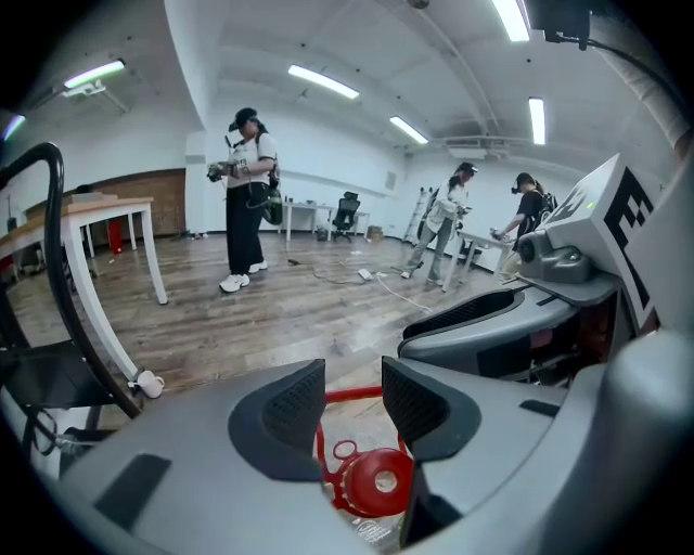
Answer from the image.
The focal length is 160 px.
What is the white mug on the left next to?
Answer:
The white mug is next to the bottom of a white table leg.
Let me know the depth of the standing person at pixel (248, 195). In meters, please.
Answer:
1.13
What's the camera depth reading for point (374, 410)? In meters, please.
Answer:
0.57
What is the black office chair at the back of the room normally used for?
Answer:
Sitting at a desk
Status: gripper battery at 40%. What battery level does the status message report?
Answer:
The status message reports a battery level of 40%.
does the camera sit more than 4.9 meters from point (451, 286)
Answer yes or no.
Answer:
no
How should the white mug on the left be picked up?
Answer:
Grip it gently by its handle or around its body so it doesn't slip or crack.
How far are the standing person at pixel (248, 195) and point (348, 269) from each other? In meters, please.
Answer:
1.39
